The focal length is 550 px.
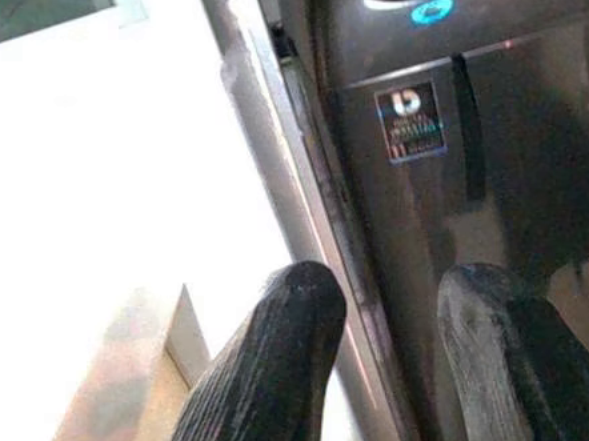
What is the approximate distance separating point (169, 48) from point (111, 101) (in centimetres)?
3.4

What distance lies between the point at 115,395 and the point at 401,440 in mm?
354

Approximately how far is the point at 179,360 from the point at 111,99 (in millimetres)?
130

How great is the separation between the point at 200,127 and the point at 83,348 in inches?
4.07

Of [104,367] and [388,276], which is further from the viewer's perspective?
[388,276]

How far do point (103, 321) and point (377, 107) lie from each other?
265mm

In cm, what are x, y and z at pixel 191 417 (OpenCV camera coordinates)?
(-1.2, 2.3, 6.5)

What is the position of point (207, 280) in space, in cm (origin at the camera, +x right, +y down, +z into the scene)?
(-4.2, 3.0, 27.2)

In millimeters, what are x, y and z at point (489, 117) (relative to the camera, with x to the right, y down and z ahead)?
(149, -78, 404)

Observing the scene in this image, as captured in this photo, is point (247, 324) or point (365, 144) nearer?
point (247, 324)

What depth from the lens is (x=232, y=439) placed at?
6.1 cm

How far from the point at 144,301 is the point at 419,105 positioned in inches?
9.98

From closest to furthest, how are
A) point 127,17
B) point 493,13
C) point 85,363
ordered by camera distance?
point 85,363 → point 127,17 → point 493,13

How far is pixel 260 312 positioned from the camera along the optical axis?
3.09 inches

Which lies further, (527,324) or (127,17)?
(127,17)

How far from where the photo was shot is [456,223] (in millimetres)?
444

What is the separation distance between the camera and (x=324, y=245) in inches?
15.78

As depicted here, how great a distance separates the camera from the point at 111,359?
0.653ft

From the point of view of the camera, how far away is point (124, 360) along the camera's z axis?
209 mm

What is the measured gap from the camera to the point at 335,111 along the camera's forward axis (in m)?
0.411

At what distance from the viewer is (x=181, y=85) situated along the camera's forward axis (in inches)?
9.44

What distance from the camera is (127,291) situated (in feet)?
0.753

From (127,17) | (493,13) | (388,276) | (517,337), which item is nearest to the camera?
(517,337)
